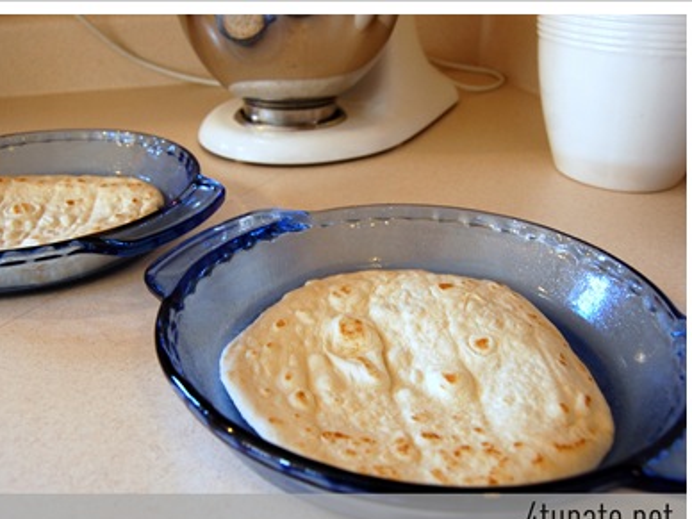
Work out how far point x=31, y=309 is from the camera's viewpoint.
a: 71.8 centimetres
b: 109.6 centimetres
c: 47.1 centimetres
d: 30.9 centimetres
a

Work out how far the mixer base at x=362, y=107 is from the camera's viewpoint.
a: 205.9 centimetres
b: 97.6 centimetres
b

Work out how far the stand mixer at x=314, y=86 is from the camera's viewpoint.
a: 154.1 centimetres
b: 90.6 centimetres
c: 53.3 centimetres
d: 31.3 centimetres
b

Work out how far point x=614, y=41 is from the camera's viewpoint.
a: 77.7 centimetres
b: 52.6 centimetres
a

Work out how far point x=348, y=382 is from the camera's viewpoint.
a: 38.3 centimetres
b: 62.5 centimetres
b

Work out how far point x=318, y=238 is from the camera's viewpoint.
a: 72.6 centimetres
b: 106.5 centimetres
a

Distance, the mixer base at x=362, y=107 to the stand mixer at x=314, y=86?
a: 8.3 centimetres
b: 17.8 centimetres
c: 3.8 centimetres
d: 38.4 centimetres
a

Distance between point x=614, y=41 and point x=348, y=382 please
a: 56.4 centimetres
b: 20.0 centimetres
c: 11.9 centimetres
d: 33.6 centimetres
d

